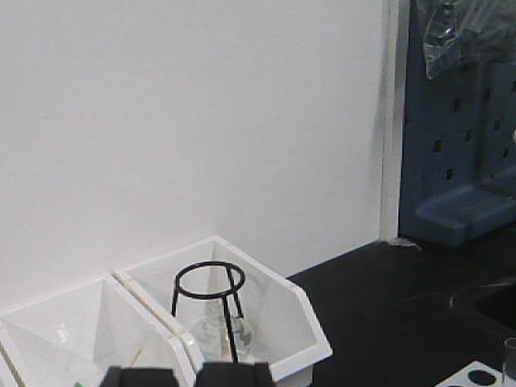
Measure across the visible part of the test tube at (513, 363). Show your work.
Real size ≈ 3.8 cm
Opposite edges: (512, 381), (515, 337)
Size in pixels = sqrt((515 - 512)^2 + (381 - 337)^2) = 44 px
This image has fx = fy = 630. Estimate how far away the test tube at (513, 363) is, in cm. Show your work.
Distance from the camera = focal length * real size / size in pixels = 630 * 3.8 / 44 = 54.4 cm
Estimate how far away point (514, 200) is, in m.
1.013
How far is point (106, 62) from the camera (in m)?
0.697
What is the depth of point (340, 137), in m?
0.907
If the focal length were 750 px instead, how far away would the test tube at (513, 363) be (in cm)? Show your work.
Distance from the camera = focal length * real size / size in pixels = 750 * 3.8 / 44 = 64.8 cm
